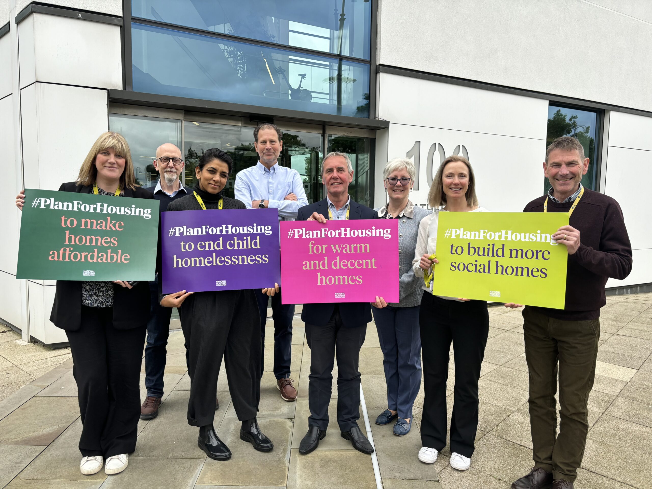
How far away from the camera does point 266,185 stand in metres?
3.77

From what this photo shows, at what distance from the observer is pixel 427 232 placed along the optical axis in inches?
115

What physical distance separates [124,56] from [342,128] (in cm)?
355

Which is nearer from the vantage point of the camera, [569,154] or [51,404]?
[569,154]

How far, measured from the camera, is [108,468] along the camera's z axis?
8.73ft

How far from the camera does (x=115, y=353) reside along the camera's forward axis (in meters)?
2.68

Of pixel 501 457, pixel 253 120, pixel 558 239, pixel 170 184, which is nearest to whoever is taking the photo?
pixel 558 239

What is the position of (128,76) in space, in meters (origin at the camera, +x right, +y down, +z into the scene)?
(-2.74, -2.33, 5.45)

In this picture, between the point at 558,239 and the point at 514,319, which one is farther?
the point at 514,319

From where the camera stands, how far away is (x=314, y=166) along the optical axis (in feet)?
23.3

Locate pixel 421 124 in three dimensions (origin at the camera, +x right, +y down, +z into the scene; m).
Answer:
(1.77, -2.21, 7.25)

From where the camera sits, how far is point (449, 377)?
439cm

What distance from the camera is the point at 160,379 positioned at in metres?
3.63

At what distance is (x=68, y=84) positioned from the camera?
200 inches

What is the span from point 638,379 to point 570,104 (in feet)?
21.6

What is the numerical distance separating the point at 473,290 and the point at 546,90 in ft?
25.1

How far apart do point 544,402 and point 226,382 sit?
311cm

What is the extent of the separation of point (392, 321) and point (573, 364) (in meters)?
1.29

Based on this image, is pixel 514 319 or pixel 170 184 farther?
pixel 514 319

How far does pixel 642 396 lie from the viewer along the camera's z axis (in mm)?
4098

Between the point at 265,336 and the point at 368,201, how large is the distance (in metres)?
3.18

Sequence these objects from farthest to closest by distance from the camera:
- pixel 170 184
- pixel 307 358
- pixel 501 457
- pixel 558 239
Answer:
pixel 307 358 → pixel 170 184 → pixel 501 457 → pixel 558 239

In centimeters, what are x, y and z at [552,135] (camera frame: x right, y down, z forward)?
(506, -244, 878)
